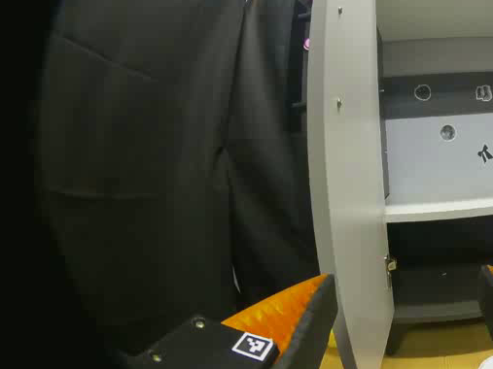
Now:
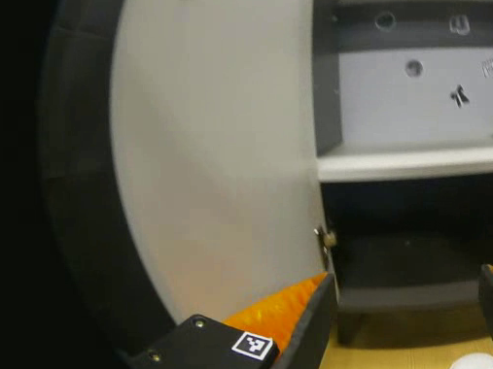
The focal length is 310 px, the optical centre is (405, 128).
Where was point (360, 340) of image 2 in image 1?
[405, 350]
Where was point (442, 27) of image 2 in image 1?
[470, 96]
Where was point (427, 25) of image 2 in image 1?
[456, 94]
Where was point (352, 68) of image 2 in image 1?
[396, 133]
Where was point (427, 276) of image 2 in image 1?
[462, 294]
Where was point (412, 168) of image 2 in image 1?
[452, 210]
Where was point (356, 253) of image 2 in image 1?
[403, 280]
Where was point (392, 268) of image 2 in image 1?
[433, 289]
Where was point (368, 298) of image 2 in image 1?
[416, 310]
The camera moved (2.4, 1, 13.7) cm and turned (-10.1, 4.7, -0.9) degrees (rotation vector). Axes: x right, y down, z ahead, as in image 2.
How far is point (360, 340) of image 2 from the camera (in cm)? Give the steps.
Match in image 1: (405, 350)
Lens distortion: too large to triangulate
Depth ≈ 36.9 cm
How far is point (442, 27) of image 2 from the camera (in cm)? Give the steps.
Match in image 1: (470, 96)
Lens distortion: too large to triangulate
Depth ≈ 58.7 cm
